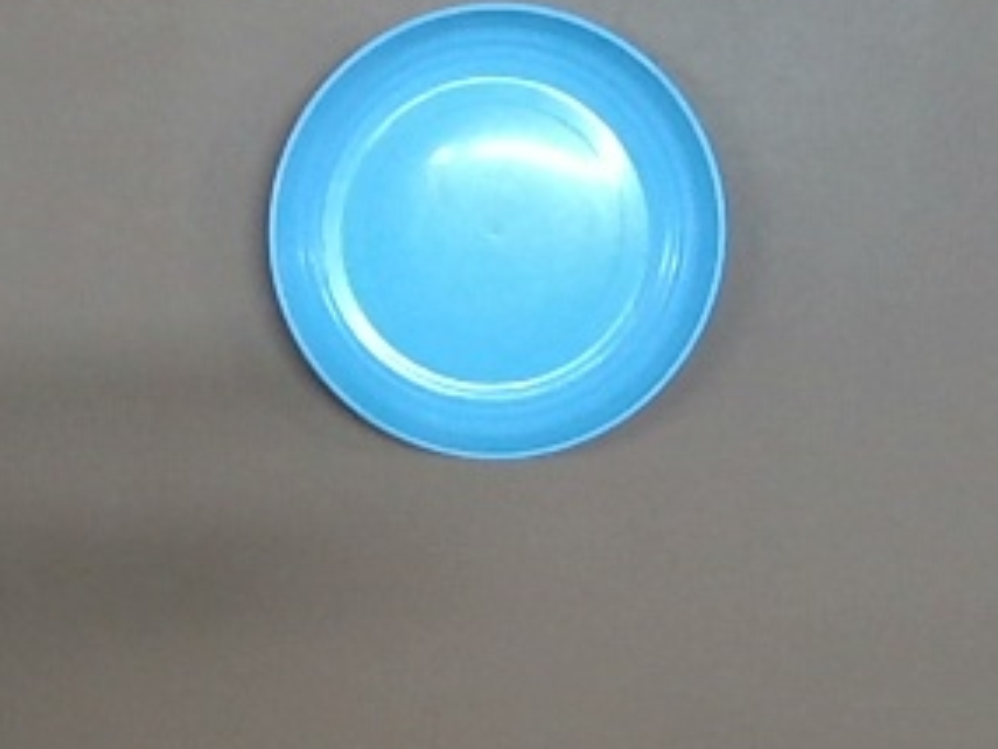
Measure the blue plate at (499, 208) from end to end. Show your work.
Actual span ≈ 19.6 cm
Endpoints: (271, 231), (723, 231)
Span in pixels = 723 - 271 = 452 px
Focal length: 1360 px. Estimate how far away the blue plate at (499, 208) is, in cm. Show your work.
Distance from the camera = focal length * actual span / span in pixels = 1360 * 19.6 / 452 = 59.0 cm
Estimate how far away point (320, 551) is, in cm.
62.5
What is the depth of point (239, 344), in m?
0.61
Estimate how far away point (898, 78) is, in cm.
60.0
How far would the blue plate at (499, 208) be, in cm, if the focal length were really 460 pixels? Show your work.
Distance from the camera = focal length * actual span / span in pixels = 460 * 19.6 / 452 = 19.9 cm
